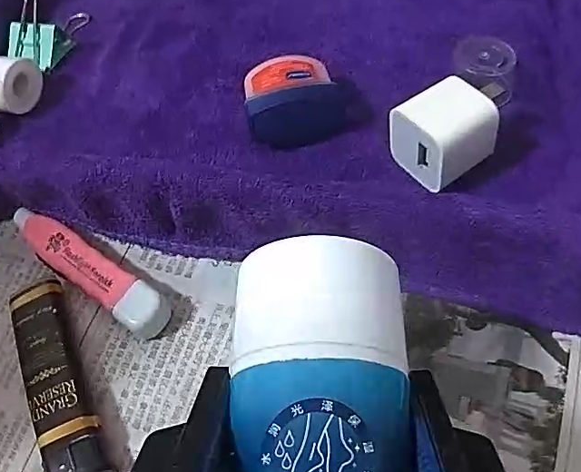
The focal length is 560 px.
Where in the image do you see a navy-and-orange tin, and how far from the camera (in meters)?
[296,98], 0.199 meters

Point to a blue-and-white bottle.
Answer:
(320,425)

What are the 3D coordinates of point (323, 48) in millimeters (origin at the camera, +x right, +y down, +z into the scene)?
(15, -86, 247)

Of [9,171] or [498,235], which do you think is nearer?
[498,235]

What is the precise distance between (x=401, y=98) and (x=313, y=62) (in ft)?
0.127

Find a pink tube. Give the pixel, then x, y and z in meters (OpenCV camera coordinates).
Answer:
[92, 268], at (-0.070, 0.011, 0.187)

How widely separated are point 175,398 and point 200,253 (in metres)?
0.052

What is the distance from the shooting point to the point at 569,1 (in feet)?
0.692

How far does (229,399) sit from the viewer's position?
0.104 metres

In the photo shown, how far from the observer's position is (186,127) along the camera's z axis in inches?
9.05

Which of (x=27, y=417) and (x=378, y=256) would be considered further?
(x=27, y=417)

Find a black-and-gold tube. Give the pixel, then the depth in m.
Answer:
(53,383), 0.166 m

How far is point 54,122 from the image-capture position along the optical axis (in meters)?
0.249

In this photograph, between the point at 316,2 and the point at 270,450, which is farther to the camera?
the point at 316,2

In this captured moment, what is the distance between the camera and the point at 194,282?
19.1 cm

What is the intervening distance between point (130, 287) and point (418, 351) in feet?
0.314

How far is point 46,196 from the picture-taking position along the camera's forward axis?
0.643ft

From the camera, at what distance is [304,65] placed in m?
0.213

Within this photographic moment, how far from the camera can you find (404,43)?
0.793 feet

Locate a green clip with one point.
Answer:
(35,36)

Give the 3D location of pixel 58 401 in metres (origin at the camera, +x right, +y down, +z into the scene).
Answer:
(-0.074, 0.052, 0.162)

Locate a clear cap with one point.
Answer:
(485, 63)

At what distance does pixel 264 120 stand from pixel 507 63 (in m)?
0.098
